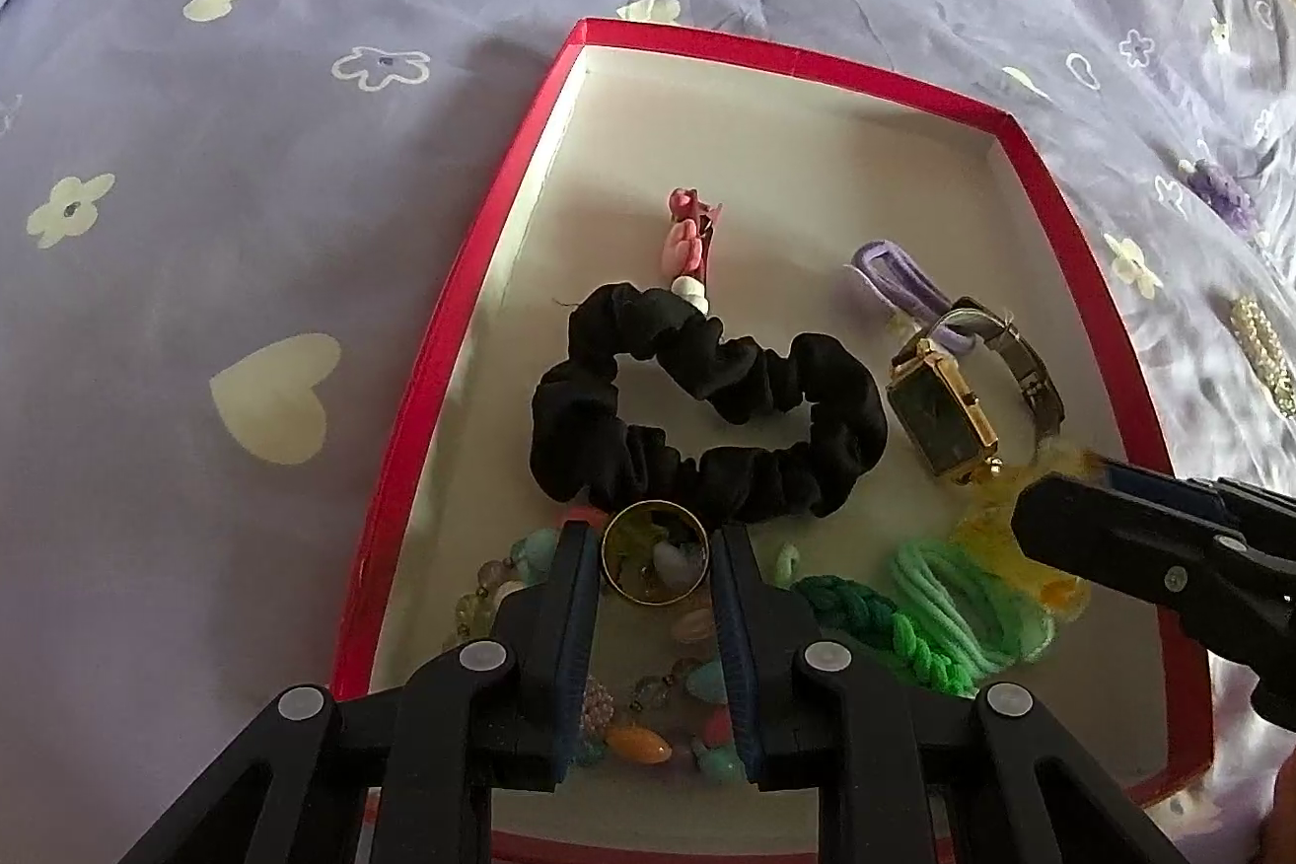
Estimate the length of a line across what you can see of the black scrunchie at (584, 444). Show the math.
True size ≈ 8.5 cm
Opposite edges: (541, 381), (884, 447)
Size in the image = √((884 − 541)² + (447 − 381)²) = 349 px
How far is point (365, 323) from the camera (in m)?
0.150
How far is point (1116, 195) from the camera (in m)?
0.269
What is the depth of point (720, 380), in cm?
14.4
